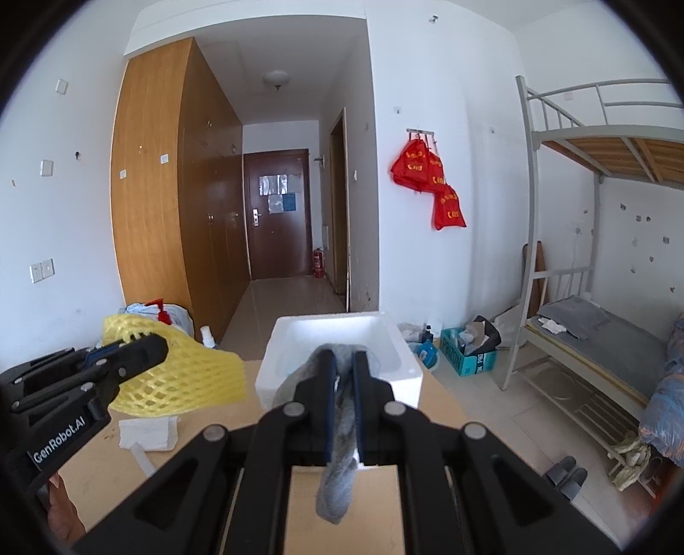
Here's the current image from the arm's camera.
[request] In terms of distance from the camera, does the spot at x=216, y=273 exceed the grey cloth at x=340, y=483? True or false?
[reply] true
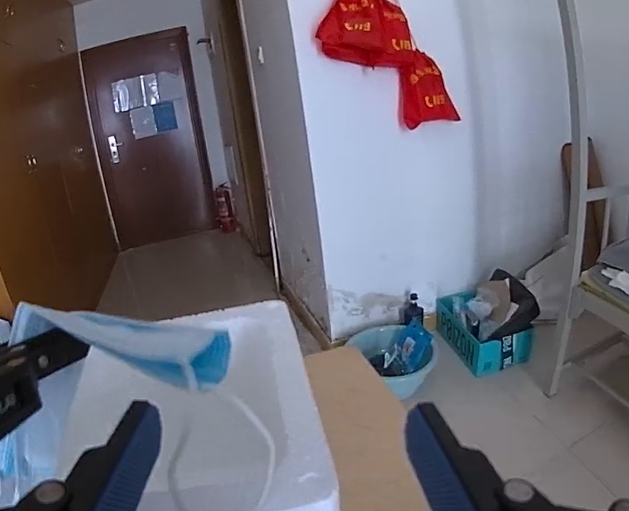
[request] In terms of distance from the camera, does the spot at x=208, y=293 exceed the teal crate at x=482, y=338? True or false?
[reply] true
